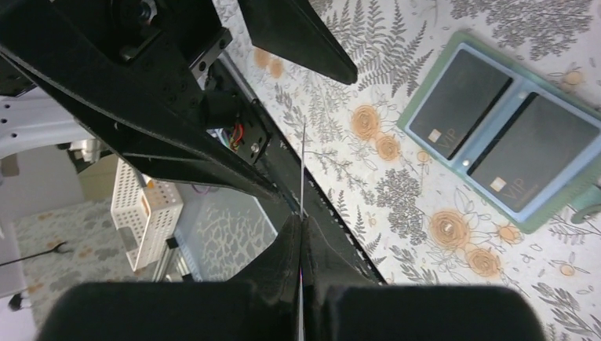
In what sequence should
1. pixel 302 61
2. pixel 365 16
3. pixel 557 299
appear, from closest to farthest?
pixel 302 61 → pixel 557 299 → pixel 365 16

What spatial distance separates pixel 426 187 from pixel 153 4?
28.8 centimetres

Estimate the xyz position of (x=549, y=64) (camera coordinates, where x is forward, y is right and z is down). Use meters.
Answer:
(0.257, 0.191, -0.082)

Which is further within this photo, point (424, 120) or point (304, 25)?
point (424, 120)

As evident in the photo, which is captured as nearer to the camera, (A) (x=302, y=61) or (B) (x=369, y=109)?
(A) (x=302, y=61)

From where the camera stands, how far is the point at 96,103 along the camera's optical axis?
0.405 ft

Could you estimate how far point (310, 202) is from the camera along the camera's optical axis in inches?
18.90

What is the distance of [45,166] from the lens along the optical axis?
7.020ft

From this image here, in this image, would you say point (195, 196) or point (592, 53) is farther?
point (195, 196)

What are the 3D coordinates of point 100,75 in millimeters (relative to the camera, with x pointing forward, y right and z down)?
(124, -73, -35)

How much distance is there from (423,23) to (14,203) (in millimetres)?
2509

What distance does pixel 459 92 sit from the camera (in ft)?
0.982

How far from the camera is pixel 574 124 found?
0.794 feet

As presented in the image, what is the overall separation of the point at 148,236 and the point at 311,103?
0.597 metres

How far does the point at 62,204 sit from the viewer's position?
2.130m

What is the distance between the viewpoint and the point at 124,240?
0.955 meters

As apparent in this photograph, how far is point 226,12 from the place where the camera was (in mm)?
561

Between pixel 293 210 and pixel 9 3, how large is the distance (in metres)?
0.424

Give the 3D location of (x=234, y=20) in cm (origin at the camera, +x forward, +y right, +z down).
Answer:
(54.6, -10.5, -24.1)

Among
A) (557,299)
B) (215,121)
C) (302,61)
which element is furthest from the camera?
(215,121)

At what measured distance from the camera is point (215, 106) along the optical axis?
0.531 metres

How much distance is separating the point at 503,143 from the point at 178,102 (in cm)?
25.3

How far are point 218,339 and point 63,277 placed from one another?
239.6 cm
